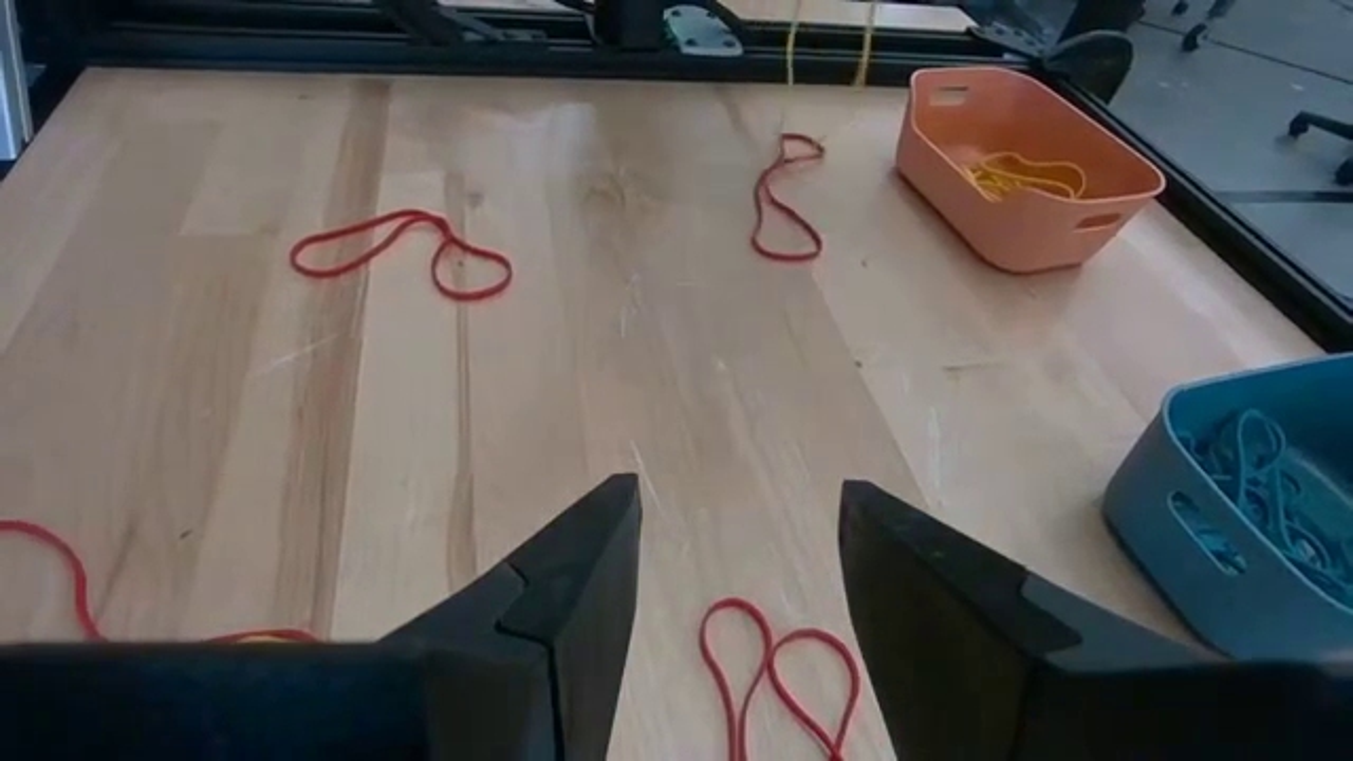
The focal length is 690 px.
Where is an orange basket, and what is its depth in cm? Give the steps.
Location: (984, 113)
Endpoints: (910, 97), (1107, 239)
Apparent size = sqrt((1107 - 910)**2 + (239 - 97)**2) = 243 px
True size ~ 15.9 cm
Depth = focal length * true size / apparent size = 690 * 15.9 / 243 = 45.1 cm
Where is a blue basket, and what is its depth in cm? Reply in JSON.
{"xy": [1242, 592], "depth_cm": 24.2}
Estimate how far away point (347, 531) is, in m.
0.252
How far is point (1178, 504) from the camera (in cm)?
26.0
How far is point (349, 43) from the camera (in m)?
0.472
